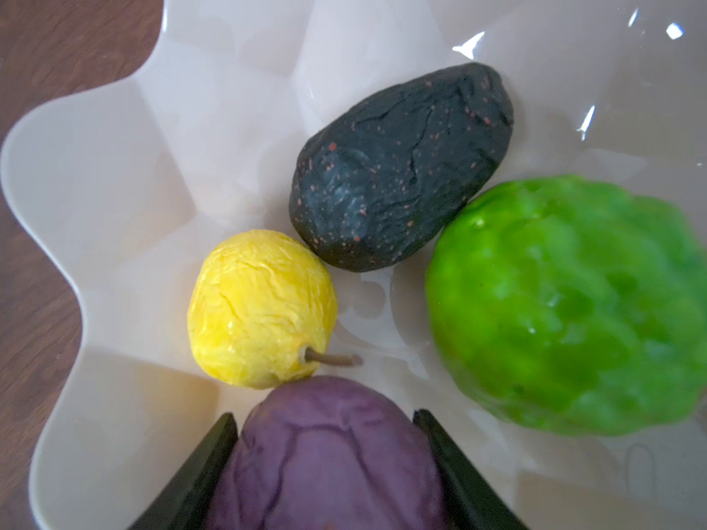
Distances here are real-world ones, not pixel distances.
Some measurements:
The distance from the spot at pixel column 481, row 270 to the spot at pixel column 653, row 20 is 9.8 cm.
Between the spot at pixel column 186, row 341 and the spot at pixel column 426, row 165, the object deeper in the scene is the spot at pixel column 186, row 341.
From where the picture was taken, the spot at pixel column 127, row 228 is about 10.2 cm away.
